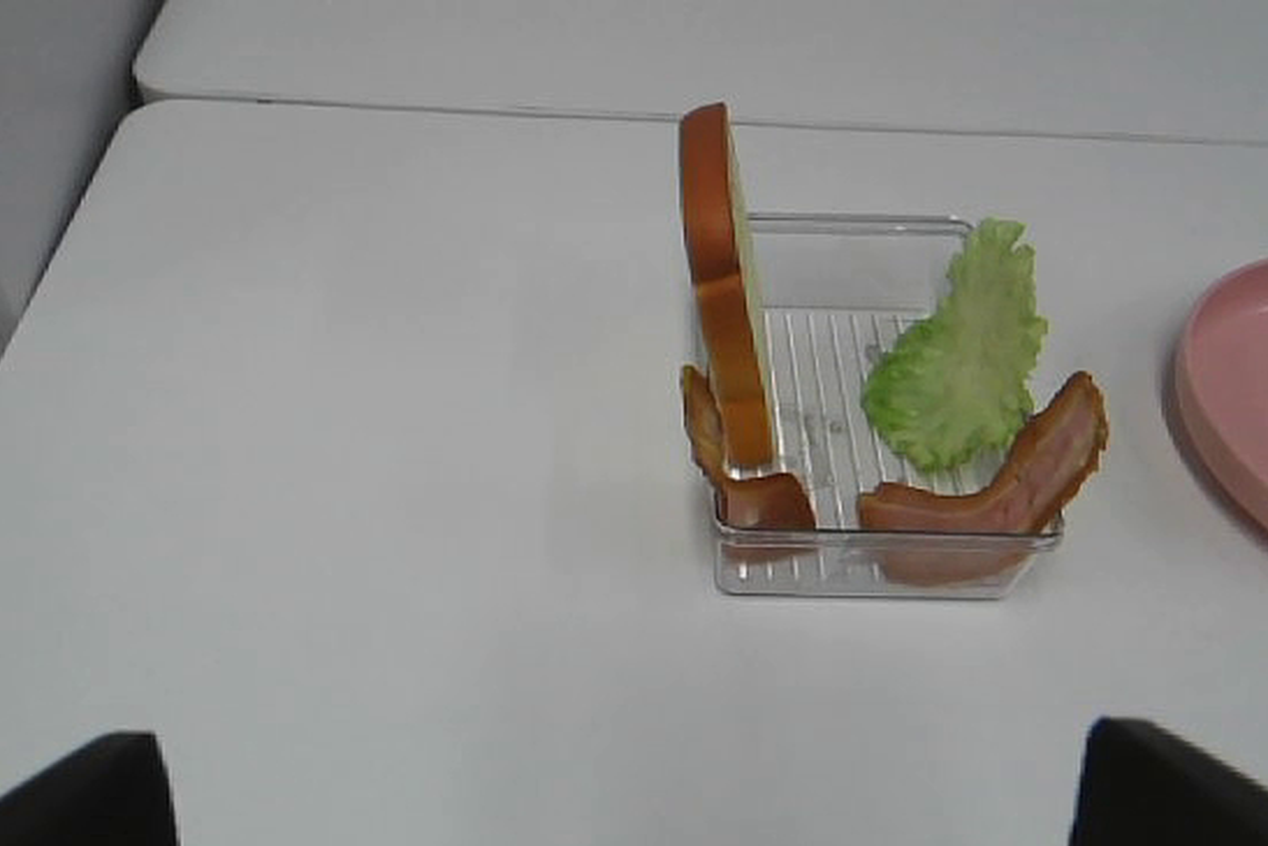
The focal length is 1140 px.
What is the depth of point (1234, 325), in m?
0.561
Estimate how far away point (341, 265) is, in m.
0.581
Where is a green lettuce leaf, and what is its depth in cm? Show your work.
Pixel: (944, 399)
Edges: (905, 455), (1033, 278)
Size in the image = sqrt((1033 - 905)**2 + (455 - 278)**2) = 218 px
Actual size ~ 9.2 cm
Distance from the camera = focal length * actual size / size in the image = 1140 * 9.2 / 218 = 48.1 cm
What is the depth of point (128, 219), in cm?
59.6
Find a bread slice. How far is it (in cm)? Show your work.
Pixel: (717, 242)
Edges: (694, 110), (757, 466)
Size in the image = sqrt((757 - 694)**2 + (466 - 110)**2) = 362 px
Actual size ~ 14.3 cm
Distance from the camera = focal length * actual size / size in the image = 1140 * 14.3 / 362 = 45.0 cm
